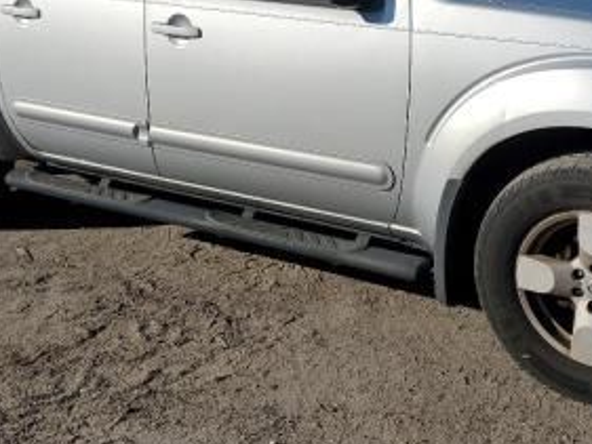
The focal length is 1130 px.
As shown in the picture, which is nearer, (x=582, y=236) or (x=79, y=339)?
(x=582, y=236)

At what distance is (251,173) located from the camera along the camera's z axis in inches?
166

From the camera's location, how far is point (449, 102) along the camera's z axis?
11.9ft

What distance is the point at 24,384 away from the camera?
401 cm

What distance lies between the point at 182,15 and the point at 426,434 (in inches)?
69.7

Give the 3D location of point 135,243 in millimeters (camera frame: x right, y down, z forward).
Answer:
(-728, 92, 5236)

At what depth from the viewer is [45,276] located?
492 centimetres

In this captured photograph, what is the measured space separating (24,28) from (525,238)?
237cm

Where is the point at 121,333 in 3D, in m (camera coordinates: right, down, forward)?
(-0.65, 0.41, 4.34)

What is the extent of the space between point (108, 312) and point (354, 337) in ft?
3.32

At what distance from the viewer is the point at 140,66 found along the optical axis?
437 cm

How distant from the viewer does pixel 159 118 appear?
4390mm

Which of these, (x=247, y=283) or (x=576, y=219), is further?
(x=247, y=283)

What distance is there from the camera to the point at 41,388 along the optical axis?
13.0ft

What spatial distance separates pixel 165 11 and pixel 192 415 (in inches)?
59.5

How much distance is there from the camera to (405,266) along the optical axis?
3.83m

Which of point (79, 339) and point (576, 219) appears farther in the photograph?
point (79, 339)

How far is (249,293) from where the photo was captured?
460cm

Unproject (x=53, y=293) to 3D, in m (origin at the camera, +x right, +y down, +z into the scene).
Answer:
(-0.99, 0.29, 4.74)

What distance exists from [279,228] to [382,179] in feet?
1.83

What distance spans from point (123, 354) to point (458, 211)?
1.34m
